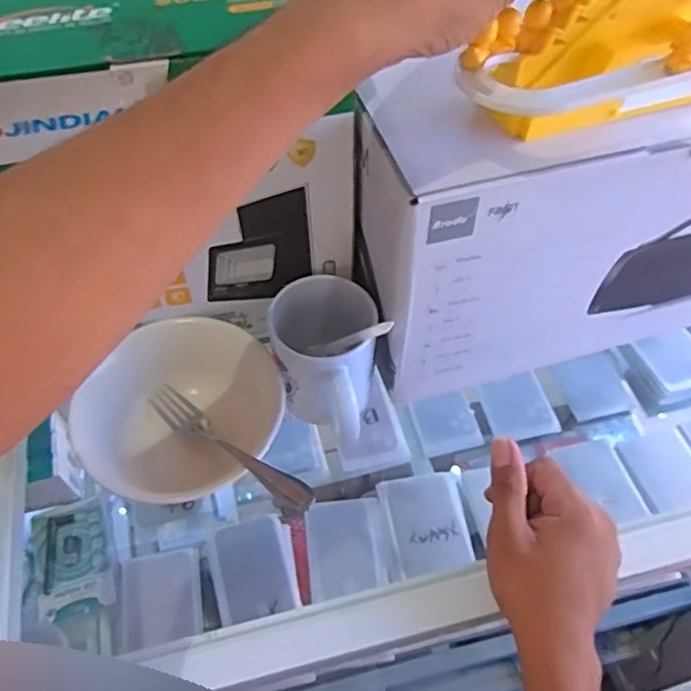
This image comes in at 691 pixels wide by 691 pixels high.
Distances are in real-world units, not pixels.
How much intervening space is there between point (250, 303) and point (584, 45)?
0.299 metres

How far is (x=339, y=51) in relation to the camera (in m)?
0.256

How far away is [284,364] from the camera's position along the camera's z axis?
1.559ft

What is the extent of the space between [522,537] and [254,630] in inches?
7.68

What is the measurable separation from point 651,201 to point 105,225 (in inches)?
13.25

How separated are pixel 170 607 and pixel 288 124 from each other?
1.868 ft

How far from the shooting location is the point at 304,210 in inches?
17.85

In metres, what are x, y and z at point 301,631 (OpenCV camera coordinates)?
(-0.030, 0.198, 0.431)

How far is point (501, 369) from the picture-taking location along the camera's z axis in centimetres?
53.2

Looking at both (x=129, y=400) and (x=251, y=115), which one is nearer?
(x=251, y=115)

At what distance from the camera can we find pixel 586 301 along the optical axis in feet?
1.578

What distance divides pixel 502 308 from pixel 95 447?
316 millimetres

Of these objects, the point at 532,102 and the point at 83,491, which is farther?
the point at 83,491

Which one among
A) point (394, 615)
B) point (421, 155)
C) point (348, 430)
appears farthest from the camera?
point (348, 430)

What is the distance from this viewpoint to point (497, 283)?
43.4cm

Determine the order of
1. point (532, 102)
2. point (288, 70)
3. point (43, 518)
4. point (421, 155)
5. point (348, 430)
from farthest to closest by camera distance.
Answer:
point (43, 518) → point (348, 430) → point (421, 155) → point (532, 102) → point (288, 70)

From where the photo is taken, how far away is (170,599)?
0.669 m

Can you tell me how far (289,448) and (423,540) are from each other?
18.9cm

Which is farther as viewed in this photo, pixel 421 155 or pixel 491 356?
pixel 491 356

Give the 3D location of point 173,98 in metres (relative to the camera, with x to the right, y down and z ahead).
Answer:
(-0.067, -0.095, 0.243)

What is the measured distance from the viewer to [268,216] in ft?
1.473

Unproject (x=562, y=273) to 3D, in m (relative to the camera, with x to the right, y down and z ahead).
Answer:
(0.152, -0.050, 0.445)

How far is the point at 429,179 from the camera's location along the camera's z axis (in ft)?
1.179
